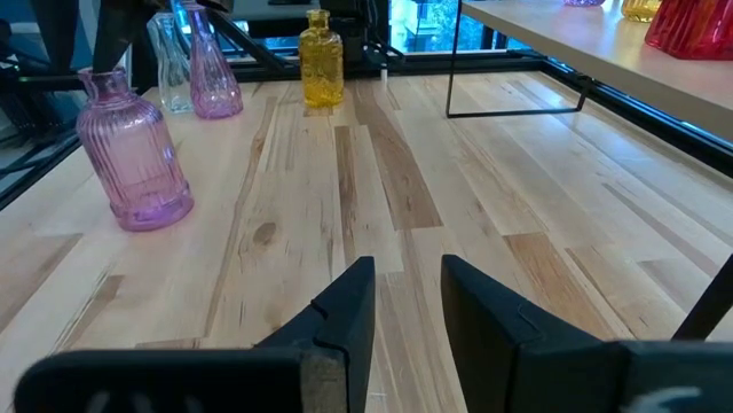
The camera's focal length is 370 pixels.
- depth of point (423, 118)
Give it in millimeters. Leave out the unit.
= 526
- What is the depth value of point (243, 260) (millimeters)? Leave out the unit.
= 290
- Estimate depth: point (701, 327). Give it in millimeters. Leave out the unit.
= 167
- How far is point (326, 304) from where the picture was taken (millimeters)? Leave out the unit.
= 74
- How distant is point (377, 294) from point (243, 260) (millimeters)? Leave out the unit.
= 110
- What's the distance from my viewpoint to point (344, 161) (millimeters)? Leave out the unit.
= 424
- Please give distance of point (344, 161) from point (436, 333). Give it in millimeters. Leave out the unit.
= 242
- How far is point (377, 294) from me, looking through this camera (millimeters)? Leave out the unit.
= 262
